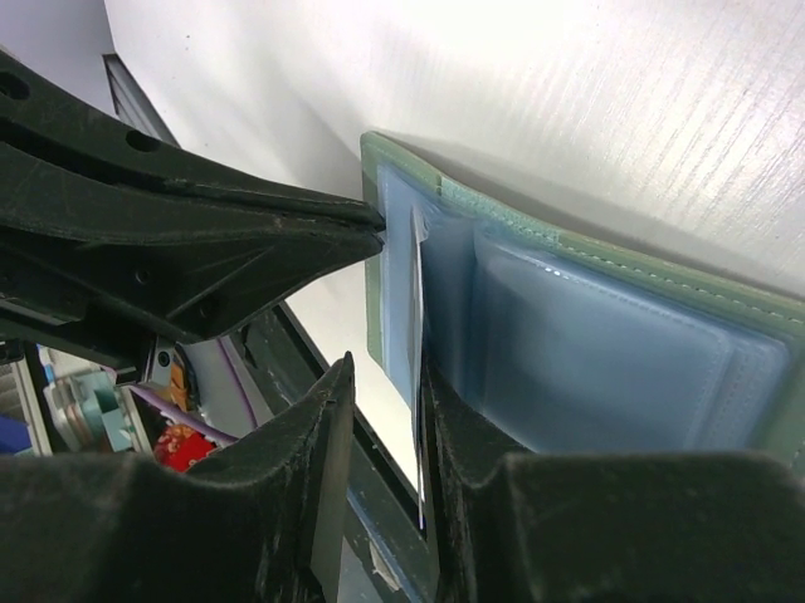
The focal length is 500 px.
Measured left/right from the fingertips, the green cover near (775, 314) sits 3 in right.
